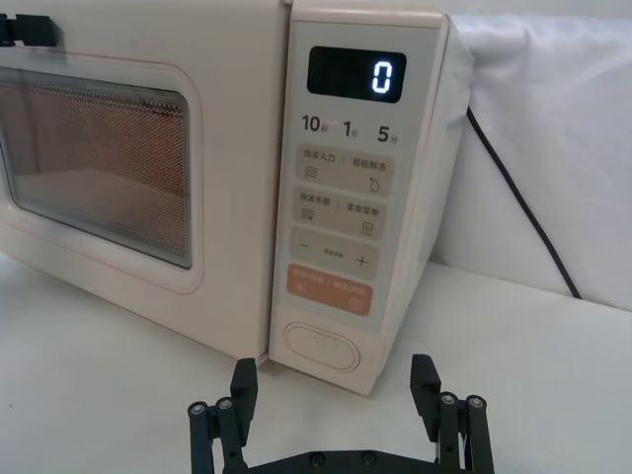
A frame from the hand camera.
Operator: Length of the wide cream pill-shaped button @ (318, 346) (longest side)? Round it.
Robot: 6 centimeters
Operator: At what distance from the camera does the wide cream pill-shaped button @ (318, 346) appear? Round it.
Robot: 27 centimeters
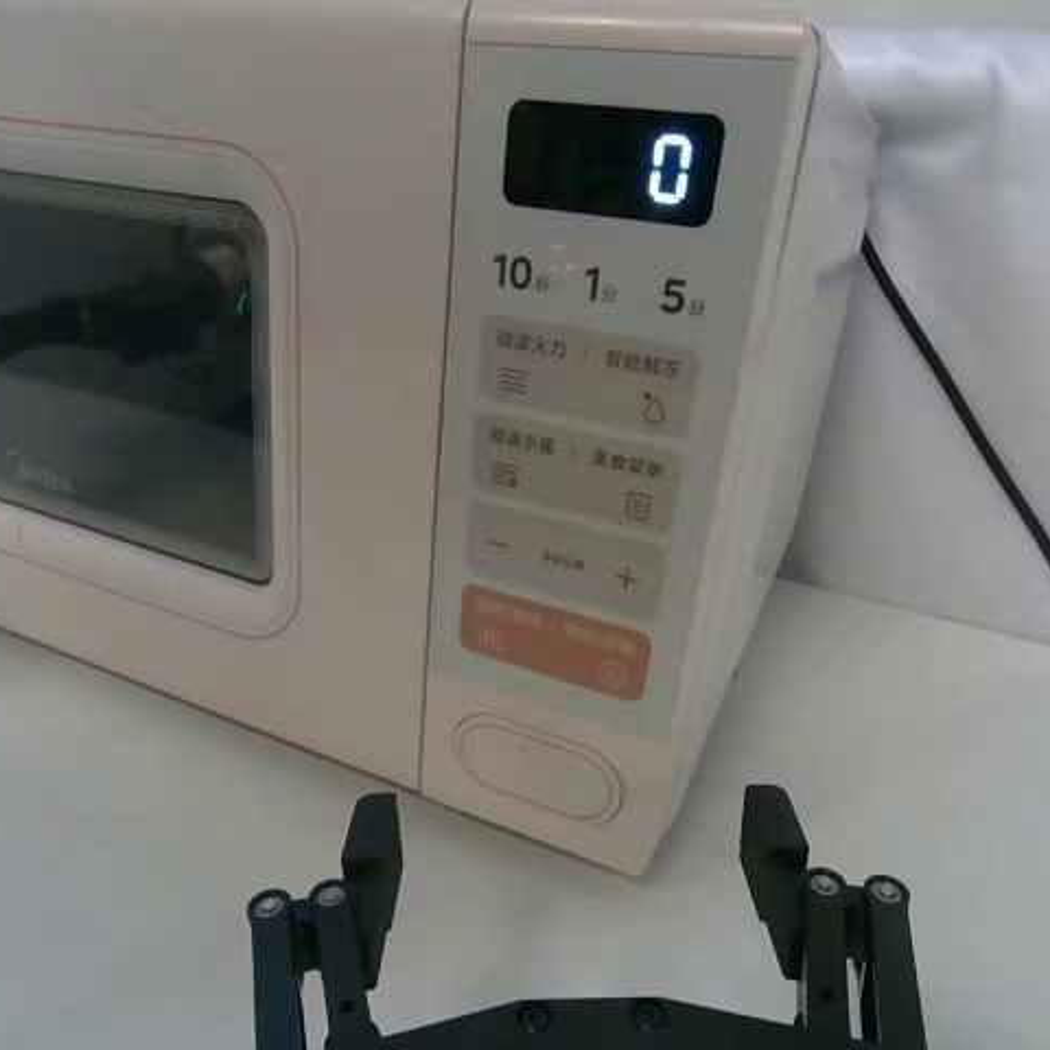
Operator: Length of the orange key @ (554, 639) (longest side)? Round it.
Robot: 6 centimeters
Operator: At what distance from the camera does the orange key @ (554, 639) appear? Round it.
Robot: 25 centimeters
